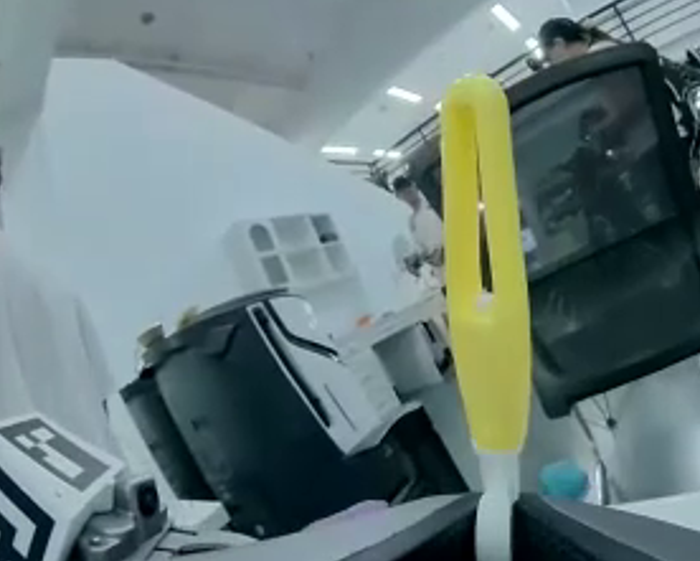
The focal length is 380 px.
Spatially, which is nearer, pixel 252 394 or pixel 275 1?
pixel 252 394

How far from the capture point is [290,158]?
13.045 feet

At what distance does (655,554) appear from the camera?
47 millimetres

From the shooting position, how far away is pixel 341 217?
4.04 m

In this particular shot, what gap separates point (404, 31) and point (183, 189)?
14.426 feet

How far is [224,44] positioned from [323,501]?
19.828 ft

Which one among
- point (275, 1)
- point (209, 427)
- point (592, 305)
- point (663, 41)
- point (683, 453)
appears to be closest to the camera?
point (592, 305)

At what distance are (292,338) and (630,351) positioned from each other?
1327 mm

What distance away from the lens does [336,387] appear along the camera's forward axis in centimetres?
166.4

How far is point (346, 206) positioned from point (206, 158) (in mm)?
1495

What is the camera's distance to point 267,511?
1368 millimetres

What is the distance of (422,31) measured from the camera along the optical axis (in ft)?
17.60

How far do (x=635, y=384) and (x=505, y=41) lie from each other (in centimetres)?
577.4

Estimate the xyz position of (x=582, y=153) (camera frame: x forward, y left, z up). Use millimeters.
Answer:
(554, -376, 229)

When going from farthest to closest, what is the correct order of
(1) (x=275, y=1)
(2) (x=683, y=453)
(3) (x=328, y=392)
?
(1) (x=275, y=1)
(3) (x=328, y=392)
(2) (x=683, y=453)

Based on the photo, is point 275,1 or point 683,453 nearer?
point 683,453

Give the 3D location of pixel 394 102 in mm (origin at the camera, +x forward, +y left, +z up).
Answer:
(6301, -592, 2981)

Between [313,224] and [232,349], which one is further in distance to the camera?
[313,224]

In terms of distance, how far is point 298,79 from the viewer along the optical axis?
6.57 m

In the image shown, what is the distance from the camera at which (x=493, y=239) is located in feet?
0.24

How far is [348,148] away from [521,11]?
3.52 meters

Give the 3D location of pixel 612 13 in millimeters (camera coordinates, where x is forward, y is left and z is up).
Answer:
(4073, -3375, 4067)

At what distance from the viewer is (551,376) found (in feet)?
2.20
